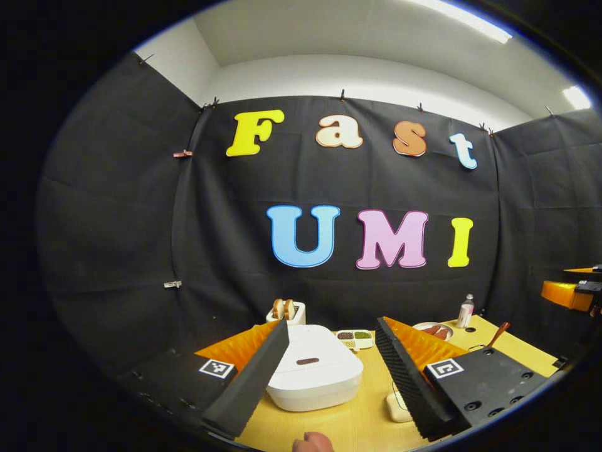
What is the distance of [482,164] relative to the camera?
77.6 centimetres

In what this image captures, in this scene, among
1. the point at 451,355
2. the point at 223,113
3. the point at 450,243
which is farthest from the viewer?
the point at 223,113

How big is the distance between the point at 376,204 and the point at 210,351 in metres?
0.89

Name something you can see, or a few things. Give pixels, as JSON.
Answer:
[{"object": "rice cooker", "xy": [315, 371]}]

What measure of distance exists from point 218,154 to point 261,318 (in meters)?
0.97

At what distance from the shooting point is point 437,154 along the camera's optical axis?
82.4cm

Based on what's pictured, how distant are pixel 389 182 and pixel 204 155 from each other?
966 millimetres

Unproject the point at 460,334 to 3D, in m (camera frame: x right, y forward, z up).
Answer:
(0.676, 0.539, -0.549)

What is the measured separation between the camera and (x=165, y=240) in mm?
837

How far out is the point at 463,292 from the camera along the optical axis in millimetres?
756

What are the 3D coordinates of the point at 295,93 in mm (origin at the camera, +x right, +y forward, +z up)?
(-70, 937, 875)

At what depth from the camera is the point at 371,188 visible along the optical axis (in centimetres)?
86.5

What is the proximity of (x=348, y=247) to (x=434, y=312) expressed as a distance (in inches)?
23.86

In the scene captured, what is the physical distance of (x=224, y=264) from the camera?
91.8cm

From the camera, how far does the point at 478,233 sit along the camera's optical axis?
2.504 ft

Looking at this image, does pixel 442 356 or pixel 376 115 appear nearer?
pixel 442 356

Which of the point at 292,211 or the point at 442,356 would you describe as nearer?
the point at 442,356

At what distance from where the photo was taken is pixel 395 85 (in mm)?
895
